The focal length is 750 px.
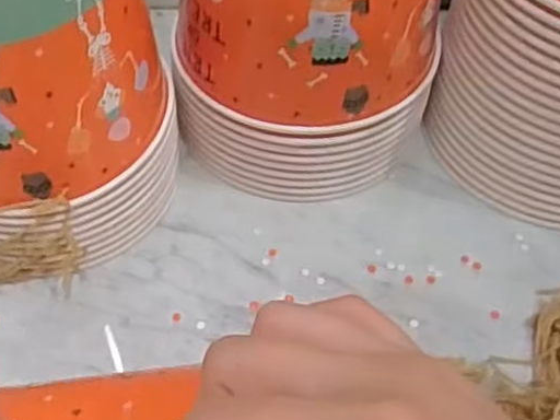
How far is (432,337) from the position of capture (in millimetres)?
436

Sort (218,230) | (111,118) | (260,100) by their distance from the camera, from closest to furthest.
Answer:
1. (111,118)
2. (260,100)
3. (218,230)

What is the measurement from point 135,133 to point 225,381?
230 mm

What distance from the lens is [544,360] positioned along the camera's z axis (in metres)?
0.428

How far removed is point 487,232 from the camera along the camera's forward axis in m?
0.483

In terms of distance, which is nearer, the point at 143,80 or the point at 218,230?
the point at 143,80

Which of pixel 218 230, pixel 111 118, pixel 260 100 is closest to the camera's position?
pixel 111 118

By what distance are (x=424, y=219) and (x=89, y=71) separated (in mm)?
235

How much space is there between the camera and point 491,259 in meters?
0.471

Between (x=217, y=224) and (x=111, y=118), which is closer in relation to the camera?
(x=111, y=118)

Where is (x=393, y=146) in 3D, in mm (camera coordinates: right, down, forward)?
(68, -40, 475)

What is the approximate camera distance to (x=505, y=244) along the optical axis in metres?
0.479

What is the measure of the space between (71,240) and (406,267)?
0.197 meters

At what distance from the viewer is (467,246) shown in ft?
1.559

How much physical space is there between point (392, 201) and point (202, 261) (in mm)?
125

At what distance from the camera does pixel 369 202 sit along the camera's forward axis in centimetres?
48.4

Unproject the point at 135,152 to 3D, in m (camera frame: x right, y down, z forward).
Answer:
(-0.080, -0.032, 0.407)

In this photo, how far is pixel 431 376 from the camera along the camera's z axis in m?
0.186

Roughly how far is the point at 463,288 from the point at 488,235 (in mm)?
44

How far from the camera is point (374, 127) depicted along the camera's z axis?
1.472ft

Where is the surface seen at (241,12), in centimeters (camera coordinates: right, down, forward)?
(-2.0, -10.2, 38.5)

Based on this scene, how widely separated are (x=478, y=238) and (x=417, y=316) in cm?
7.1
